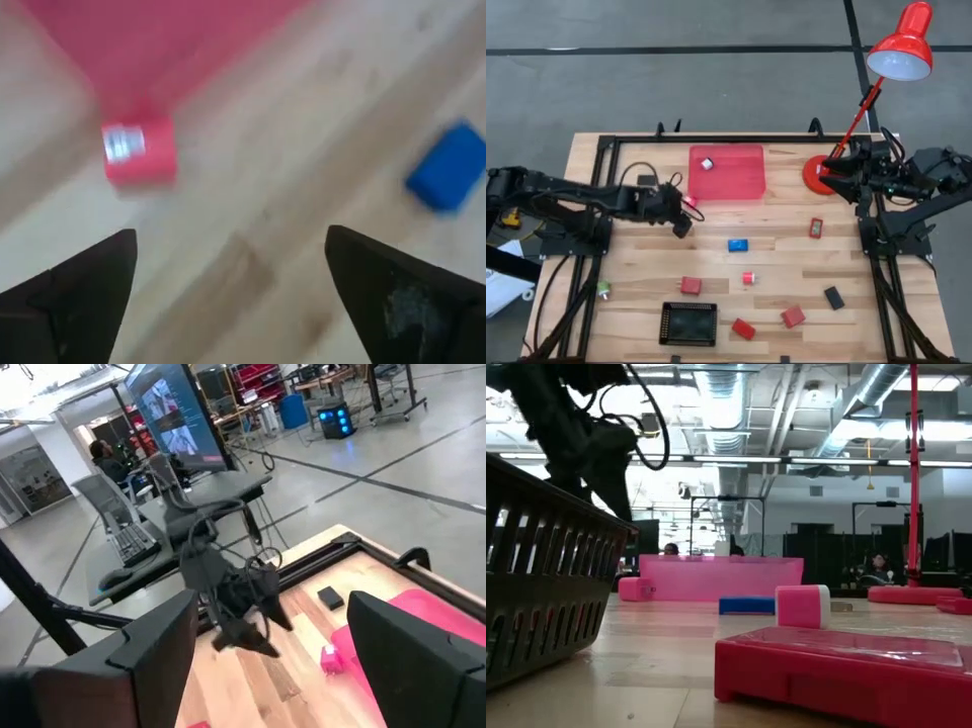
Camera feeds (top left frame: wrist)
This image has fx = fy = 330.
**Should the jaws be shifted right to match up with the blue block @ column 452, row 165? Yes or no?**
Yes.

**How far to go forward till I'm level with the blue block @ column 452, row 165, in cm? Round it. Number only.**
12

